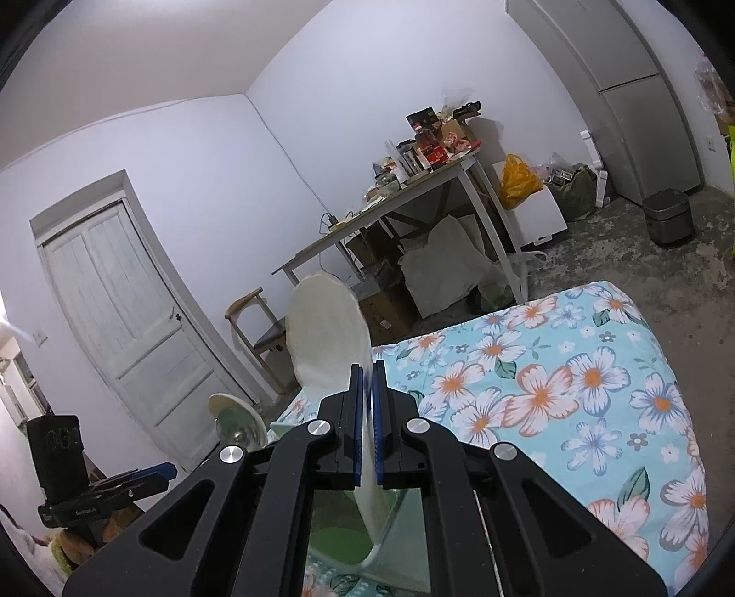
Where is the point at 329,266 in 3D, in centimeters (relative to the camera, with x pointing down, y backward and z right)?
(-29.3, -220.0, -27.1)

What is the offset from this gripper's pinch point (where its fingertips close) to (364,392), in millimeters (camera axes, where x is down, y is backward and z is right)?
(-2, 23, -1)

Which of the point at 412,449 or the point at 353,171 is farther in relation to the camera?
the point at 353,171

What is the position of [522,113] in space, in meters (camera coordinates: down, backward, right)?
(-1.398, -1.491, 1.166)

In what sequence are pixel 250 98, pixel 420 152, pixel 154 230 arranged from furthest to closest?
1. pixel 250 98
2. pixel 154 230
3. pixel 420 152

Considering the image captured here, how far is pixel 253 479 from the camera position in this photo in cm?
6.2

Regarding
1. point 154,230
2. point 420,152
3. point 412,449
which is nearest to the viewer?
point 412,449

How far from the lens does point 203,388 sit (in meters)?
1.745

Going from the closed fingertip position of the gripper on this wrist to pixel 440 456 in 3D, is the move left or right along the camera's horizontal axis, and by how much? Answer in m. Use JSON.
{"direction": "right", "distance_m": 0.019}

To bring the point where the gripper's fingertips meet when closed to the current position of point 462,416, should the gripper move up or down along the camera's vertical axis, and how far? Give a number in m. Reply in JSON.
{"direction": "down", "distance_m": 0.074}

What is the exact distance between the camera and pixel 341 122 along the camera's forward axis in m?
2.176

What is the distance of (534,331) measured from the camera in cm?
27.6

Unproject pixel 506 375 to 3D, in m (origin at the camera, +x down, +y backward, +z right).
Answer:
(0.072, -0.251, 0.143)

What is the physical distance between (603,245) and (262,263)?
2.324m

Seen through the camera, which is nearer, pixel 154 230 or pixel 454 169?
pixel 454 169

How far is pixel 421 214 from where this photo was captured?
2.044m

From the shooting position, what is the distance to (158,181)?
1.568 meters

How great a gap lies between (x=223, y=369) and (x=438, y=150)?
2039 millimetres

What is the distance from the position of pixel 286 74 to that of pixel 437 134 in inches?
71.51

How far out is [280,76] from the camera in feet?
6.936

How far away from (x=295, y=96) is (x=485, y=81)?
5.837 feet

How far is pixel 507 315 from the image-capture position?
13.48 inches

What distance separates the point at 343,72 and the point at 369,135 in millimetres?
681

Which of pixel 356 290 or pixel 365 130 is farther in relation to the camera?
pixel 365 130

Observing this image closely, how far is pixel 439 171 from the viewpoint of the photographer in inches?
36.10

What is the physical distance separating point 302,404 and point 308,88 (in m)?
2.791

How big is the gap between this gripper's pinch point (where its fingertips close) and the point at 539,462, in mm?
157
